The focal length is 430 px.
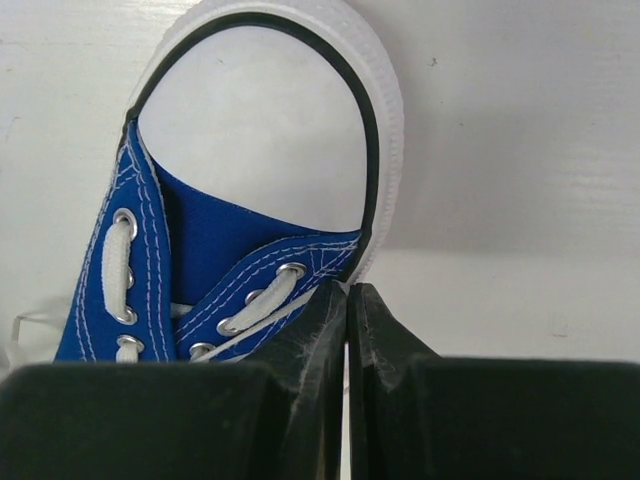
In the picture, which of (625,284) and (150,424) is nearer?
(150,424)

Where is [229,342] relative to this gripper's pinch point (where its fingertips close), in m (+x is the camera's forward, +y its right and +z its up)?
(-0.010, -0.038, -0.015)

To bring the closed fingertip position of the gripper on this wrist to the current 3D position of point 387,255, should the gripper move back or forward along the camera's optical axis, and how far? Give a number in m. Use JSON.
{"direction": "forward", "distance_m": 0.021}

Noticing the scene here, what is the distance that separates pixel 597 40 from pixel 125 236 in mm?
152

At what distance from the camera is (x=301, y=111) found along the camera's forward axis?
0.107 meters

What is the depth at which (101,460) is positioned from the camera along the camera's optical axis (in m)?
0.031

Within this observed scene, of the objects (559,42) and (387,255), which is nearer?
(559,42)

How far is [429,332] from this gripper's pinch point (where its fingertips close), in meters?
0.057

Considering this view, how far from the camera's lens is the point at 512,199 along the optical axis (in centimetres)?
15.2

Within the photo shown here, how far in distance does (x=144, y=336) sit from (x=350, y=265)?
0.224 ft

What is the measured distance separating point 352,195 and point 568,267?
10.0 centimetres

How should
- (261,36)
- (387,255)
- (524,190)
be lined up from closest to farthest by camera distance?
(261,36)
(524,190)
(387,255)

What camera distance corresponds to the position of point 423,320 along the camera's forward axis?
183 millimetres

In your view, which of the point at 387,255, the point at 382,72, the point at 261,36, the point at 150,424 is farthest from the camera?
the point at 387,255

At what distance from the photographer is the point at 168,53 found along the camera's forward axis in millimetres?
115

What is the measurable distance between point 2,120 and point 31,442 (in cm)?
17.2

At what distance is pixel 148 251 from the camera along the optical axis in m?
0.125

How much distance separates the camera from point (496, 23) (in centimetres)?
12.6

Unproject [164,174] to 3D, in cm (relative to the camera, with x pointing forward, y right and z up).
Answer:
(11.8, -4.1, 1.7)

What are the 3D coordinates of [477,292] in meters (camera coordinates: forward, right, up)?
(0.173, 0.065, -0.022)

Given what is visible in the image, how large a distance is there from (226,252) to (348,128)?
0.164 feet

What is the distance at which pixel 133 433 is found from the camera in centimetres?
3.2

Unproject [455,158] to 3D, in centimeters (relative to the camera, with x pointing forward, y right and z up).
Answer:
(14.8, 4.8, 2.9)

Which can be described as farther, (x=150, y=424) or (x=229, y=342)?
(x=229, y=342)

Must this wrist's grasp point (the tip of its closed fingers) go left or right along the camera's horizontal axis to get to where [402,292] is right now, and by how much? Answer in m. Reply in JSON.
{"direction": "right", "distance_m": 0.024}

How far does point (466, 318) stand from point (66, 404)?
0.553 ft

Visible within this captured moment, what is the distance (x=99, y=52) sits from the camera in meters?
0.148
